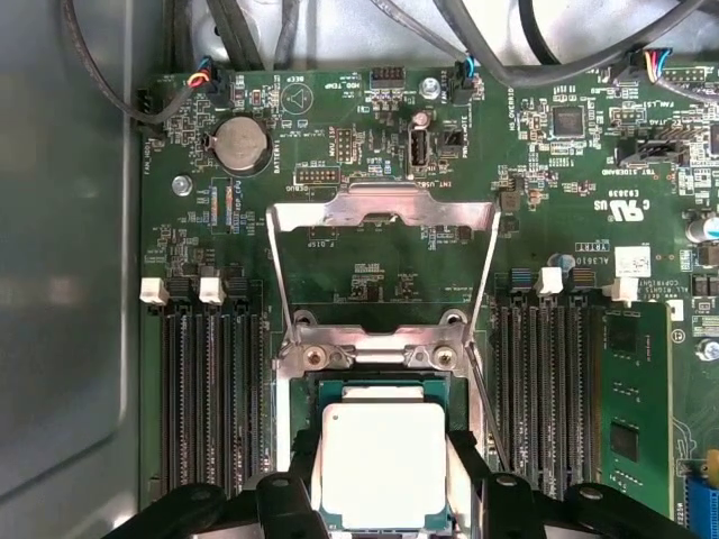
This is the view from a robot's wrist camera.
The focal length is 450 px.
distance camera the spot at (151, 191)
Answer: About 0.170 metres from the camera.
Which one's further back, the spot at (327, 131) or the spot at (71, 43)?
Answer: That would be the spot at (327, 131).
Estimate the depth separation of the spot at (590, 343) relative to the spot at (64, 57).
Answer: The gap is 0.027 metres.
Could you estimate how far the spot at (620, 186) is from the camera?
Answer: Looks like 0.165 metres.
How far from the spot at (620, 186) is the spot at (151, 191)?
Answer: It's about 0.177 metres.
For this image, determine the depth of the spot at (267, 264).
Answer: 0.168 metres, roughly.
